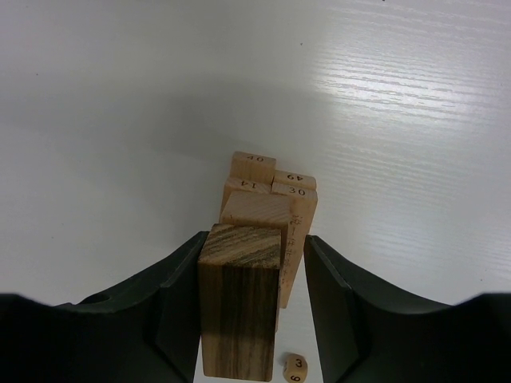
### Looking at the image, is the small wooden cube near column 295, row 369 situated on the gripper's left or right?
right

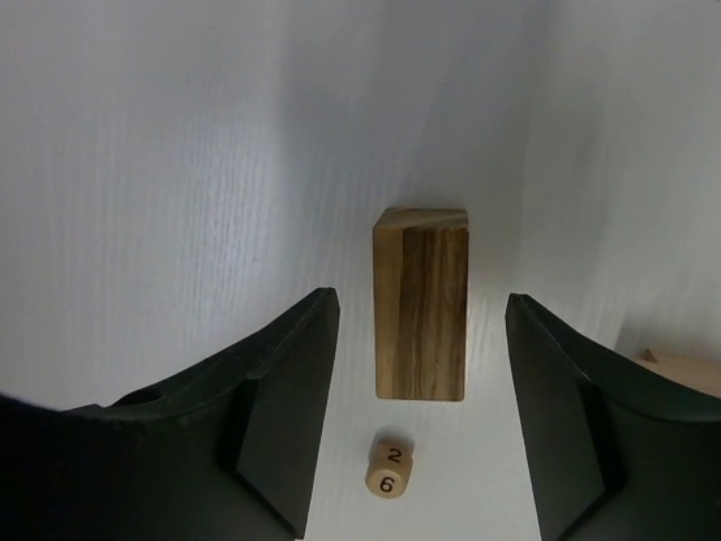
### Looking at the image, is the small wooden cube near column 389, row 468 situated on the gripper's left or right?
left

